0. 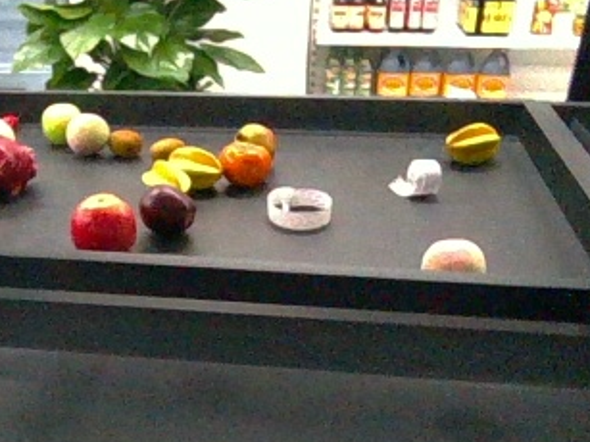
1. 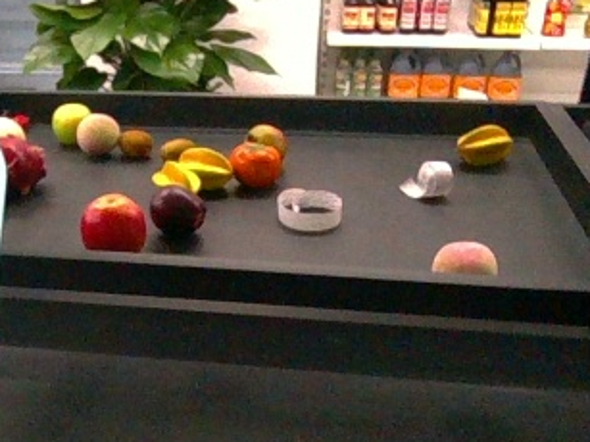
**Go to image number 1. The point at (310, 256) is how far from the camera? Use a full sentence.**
Seen from the camera, the point at (310, 256) lies at a depth of 109 centimeters.

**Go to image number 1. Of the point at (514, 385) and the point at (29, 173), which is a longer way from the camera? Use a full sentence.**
Of the two, the point at (514, 385) and the point at (29, 173), the farther is the point at (29, 173).

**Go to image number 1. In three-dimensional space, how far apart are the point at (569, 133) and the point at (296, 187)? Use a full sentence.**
The distance separating the point at (569, 133) and the point at (296, 187) is roughly 48 centimeters.

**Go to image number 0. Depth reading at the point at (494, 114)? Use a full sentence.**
The photo places the point at (494, 114) at a depth of 156 centimeters.

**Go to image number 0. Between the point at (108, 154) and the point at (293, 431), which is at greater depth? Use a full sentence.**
In terms of distance to the camera, between the point at (108, 154) and the point at (293, 431) the larger belongs to the point at (108, 154).

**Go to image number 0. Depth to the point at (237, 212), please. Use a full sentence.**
The range from the camera to the point at (237, 212) is 122 centimeters.

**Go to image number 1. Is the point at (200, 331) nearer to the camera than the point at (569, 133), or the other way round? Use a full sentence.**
Out of the point at (569, 133) and the point at (200, 331), closest to the camera is the point at (200, 331).

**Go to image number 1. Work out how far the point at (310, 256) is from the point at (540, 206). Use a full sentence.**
The point at (310, 256) and the point at (540, 206) sit about 40 centimeters from each other.

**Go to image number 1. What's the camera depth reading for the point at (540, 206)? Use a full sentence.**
Along the camera's viewing axis, the point at (540, 206) is 126 centimeters out.

